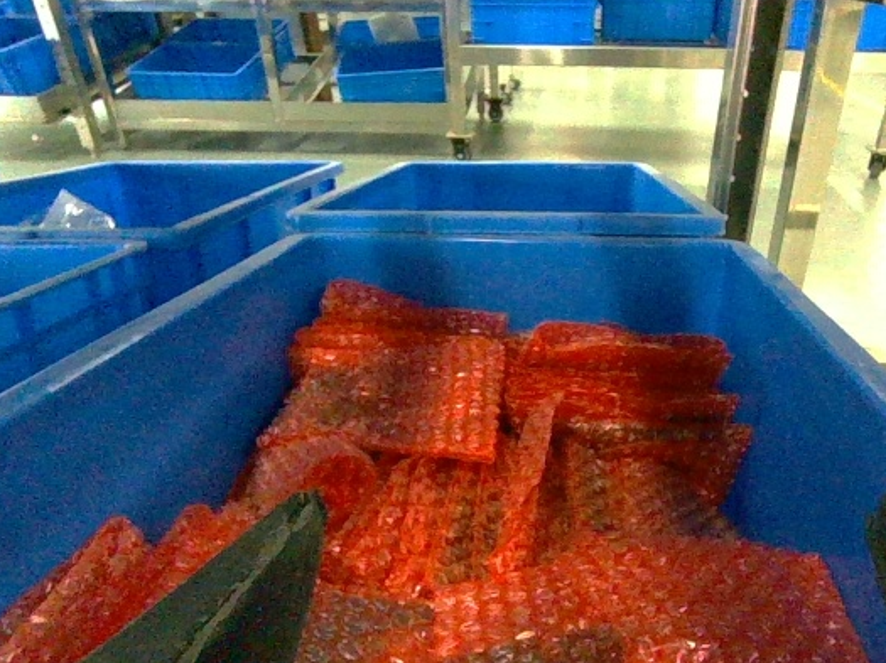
Which side of the fingers is the blue bin at (53,299) on, and how far over?

Left 30.3cm

Along the gripper's forward direction, how far do the fingertips have left to the blue bin at (53,299)?

29.2cm

